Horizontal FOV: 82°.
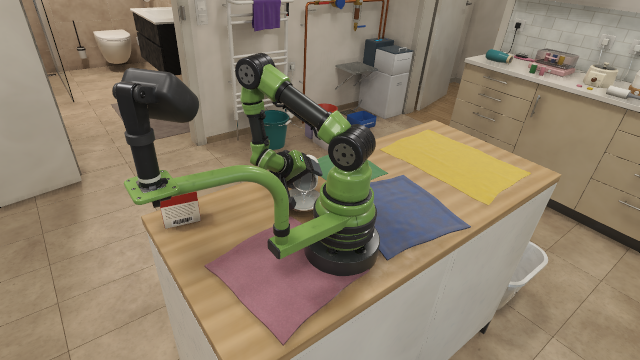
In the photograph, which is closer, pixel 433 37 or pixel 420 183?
pixel 420 183

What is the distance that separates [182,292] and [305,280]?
258mm

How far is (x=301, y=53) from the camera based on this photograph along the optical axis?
3.347 m

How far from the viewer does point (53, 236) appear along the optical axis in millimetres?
2118

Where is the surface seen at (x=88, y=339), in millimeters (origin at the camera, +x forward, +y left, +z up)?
(1597, 1005, -692)

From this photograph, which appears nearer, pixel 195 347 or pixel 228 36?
pixel 195 347

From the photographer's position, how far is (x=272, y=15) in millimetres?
2773

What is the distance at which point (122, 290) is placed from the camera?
182.6 cm

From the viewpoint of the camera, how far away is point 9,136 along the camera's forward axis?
2182 mm

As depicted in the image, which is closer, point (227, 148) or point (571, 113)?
point (571, 113)

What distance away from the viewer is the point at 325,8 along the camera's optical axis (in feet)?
10.776

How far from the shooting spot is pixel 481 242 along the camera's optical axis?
1.062 m

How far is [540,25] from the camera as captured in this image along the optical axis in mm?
2702

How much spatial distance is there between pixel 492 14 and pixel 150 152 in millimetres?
4977

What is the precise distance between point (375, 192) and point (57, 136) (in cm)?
226.7

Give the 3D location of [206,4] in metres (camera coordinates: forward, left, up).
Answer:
(2.656, 0.819, 1.266)

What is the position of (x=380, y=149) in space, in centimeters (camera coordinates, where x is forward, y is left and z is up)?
(133.8, -22.0, 11.1)

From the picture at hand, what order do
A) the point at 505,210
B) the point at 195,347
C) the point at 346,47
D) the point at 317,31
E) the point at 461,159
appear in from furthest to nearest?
the point at 346,47
the point at 317,31
the point at 461,159
the point at 505,210
the point at 195,347

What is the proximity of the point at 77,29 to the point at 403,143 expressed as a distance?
4783 millimetres

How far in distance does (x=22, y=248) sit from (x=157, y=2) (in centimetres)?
339.7

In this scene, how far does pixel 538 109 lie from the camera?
2.434 meters

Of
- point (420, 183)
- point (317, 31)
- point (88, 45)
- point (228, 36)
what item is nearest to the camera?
point (420, 183)

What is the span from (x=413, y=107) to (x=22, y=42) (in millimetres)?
3324
